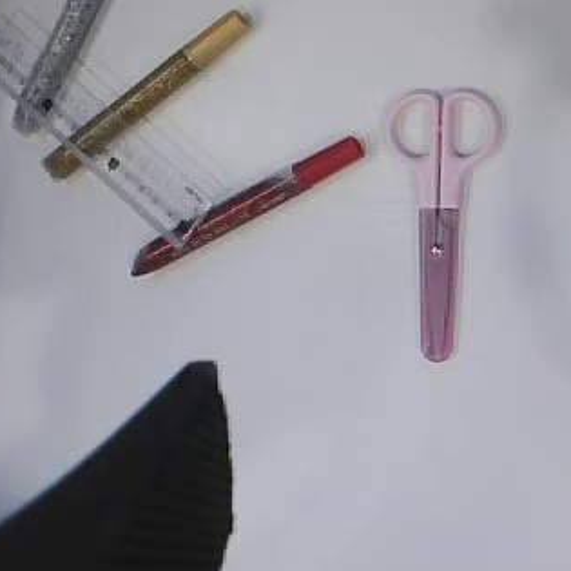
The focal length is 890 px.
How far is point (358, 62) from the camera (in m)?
0.426
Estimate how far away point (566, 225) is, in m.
0.392
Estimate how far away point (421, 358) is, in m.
0.407
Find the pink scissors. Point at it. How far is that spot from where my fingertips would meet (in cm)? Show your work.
Where the fingertips would meet: pixel (410, 382), depth ≈ 12.1 cm
Pink scissors: pixel (441, 165), depth ≈ 40.9 cm
Forward = object depth − fingertip depth = 40.9 − 12.1 = 28.8 cm
Right of the fingertips ≈ 1.1 cm
Down from the fingertips ≈ -3.9 cm
Straight-line distance = √(forward² + right² + down²) = √(28.8² + 1.1² + (-3.9)²) = 29.1 cm
